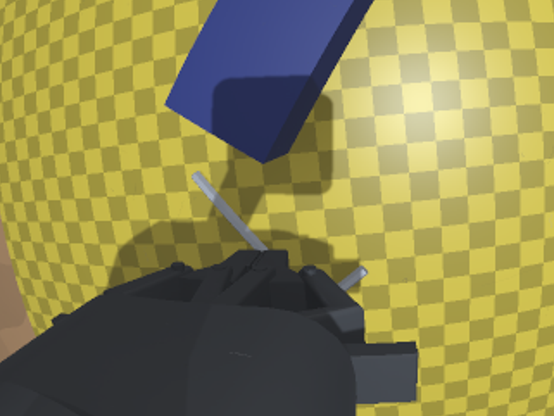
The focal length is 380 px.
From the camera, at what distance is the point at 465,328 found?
15.7cm

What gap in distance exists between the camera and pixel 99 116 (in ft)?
0.58

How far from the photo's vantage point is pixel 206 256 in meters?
0.18

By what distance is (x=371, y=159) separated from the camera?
0.15 meters

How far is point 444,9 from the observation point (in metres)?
0.13

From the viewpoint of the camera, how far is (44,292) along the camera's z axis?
215 mm

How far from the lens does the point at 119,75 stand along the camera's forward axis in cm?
16.8

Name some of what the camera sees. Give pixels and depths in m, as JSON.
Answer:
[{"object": "block", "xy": [277, 37], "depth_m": 0.110}, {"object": "hex key", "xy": [251, 235], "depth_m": 0.165}]

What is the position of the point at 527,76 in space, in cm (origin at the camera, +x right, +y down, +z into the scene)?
(10.2, -5.3, 12.6)

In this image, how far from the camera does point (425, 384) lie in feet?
0.55

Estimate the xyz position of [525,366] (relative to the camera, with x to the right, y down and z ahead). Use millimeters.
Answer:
(121, 88, 155)
